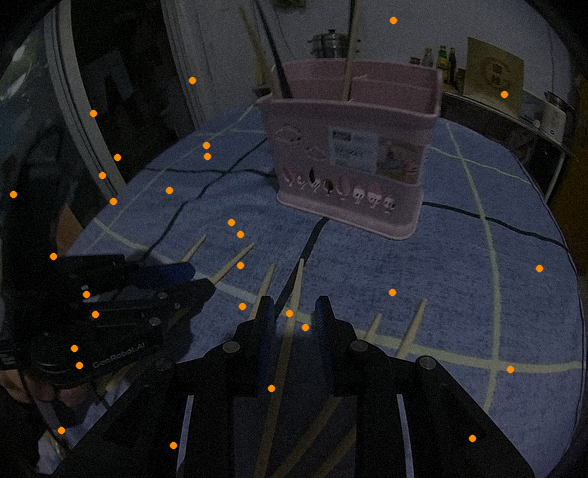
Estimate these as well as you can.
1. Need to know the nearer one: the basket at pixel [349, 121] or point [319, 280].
basket at pixel [349, 121]
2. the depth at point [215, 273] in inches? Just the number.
7.3
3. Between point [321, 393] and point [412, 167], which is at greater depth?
point [412, 167]
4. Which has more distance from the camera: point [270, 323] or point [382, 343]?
point [382, 343]
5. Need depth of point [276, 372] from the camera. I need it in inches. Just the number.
4.9
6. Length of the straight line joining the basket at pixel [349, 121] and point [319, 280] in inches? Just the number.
4.6
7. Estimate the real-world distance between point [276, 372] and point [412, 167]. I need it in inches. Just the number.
6.4
